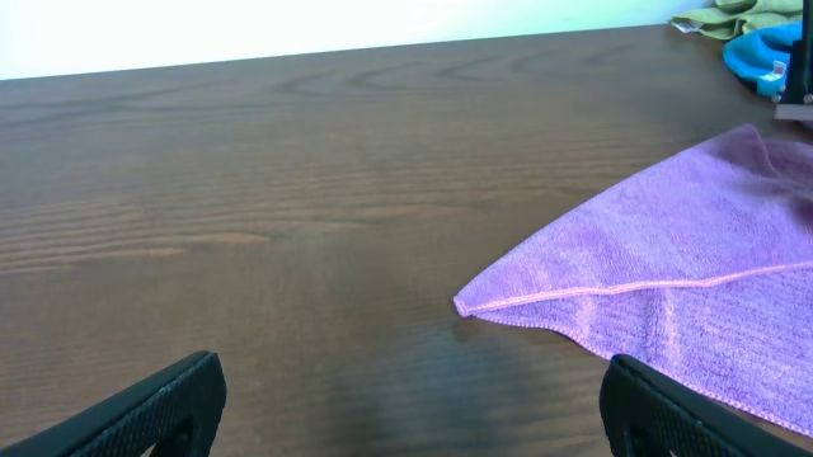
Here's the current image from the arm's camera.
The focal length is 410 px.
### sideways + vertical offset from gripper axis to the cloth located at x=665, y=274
17 cm to the right and 8 cm down.

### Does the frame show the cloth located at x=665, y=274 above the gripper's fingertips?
Yes.

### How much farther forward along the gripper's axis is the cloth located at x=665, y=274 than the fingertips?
16 cm.

